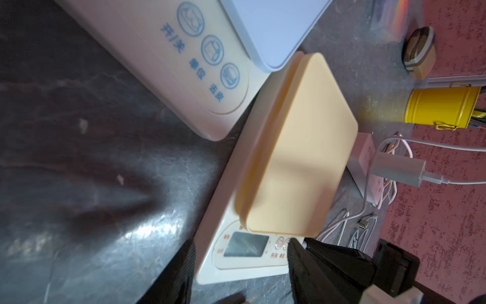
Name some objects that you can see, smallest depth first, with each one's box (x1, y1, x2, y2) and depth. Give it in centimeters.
white kitchen scale: [56, 0, 269, 141]; 8.0 cm
white kitchen scale: [194, 64, 293, 284]; 12.4 cm
white power adapter: [371, 152, 426, 187]; 23.9 cm
white power adapter: [347, 132, 384, 206]; 24.6 cm

